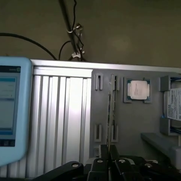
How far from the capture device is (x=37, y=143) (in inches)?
13.17

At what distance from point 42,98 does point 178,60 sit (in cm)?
127.1

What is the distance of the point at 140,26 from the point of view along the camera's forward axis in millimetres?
1252

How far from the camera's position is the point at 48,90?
13.57 inches

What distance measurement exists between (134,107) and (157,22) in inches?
47.76

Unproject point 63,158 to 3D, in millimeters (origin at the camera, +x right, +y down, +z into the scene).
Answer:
(-62, 155, 335)

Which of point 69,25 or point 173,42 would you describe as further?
point 173,42

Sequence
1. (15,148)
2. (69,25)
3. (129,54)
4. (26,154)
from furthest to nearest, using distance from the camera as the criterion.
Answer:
(129,54) > (69,25) > (26,154) > (15,148)

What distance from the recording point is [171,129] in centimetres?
30.4

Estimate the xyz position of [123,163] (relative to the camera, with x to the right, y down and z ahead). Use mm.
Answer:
(23, 51, 102)

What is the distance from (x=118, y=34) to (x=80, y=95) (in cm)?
104.9

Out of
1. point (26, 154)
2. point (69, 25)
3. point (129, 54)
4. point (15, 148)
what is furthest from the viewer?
point (129, 54)

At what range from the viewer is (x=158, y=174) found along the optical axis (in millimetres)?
89

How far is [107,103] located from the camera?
336 millimetres

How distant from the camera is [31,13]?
1239 millimetres

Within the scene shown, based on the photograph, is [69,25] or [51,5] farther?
[51,5]

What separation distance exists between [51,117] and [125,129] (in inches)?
6.77

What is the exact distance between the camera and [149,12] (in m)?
1.26

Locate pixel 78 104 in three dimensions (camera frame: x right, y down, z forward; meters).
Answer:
(-0.027, 0.033, 0.344)

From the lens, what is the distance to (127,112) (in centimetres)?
33.6

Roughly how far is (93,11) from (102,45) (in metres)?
0.30
